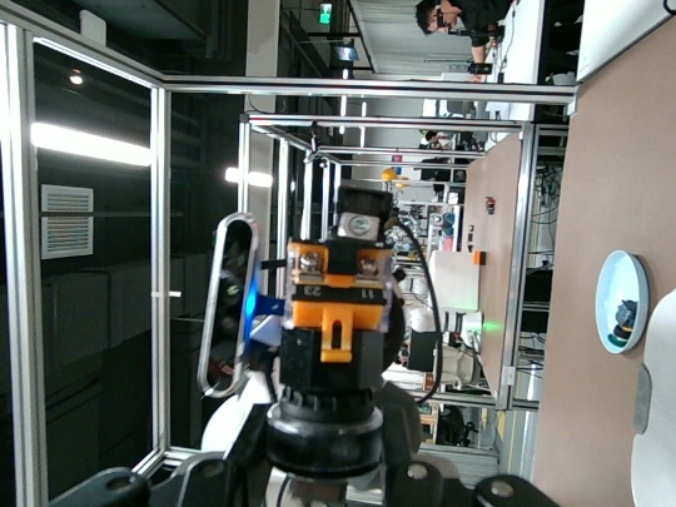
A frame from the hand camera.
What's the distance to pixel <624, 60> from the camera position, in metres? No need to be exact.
The camera is 0.92 m from pixel <624, 60>.
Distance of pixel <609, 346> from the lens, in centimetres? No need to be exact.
Roughly 83 cm from the viewpoint.
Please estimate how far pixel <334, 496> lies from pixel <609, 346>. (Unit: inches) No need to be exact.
Estimated: 33 in.
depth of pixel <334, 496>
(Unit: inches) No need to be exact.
Estimated at 5 in.
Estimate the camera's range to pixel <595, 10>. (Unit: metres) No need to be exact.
Pixel <595, 10> sits about 1.11 m away.
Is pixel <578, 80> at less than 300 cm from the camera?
Yes.
